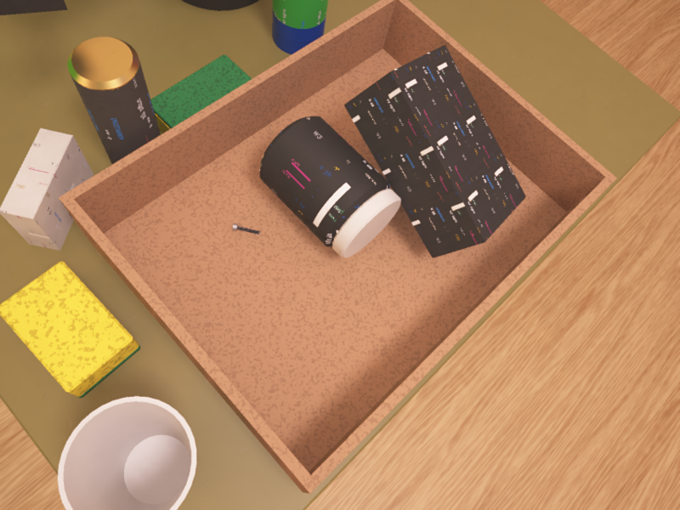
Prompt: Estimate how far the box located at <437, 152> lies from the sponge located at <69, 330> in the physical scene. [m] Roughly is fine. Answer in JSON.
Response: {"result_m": 0.33}

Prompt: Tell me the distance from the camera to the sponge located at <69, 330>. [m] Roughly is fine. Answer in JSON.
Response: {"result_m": 0.43}

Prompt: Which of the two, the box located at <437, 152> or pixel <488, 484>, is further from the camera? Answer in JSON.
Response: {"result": "pixel <488, 484>"}

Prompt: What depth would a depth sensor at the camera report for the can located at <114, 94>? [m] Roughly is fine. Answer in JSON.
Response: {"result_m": 0.42}

